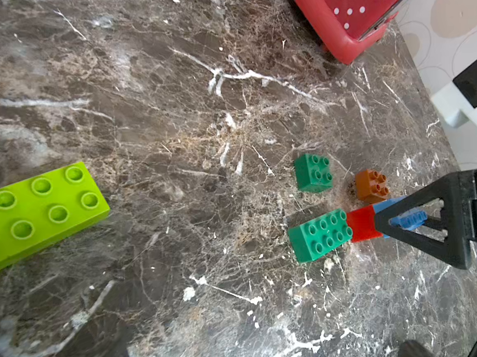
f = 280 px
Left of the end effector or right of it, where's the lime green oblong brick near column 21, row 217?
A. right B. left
B. left
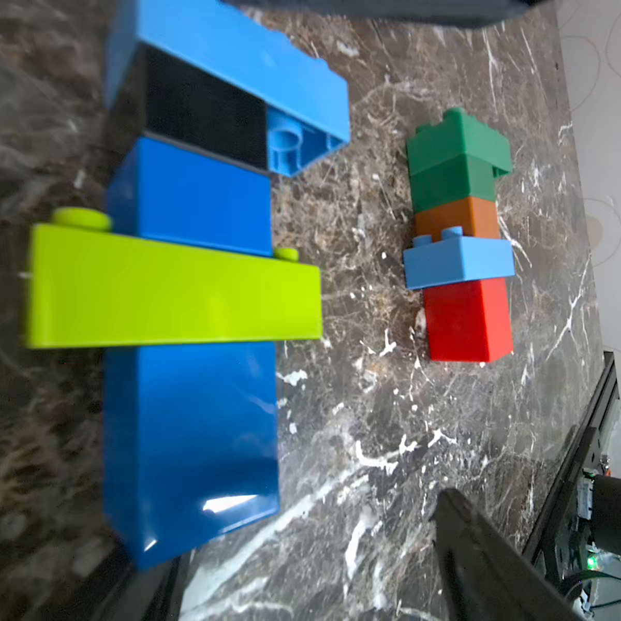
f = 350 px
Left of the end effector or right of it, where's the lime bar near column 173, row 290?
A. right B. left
B. left
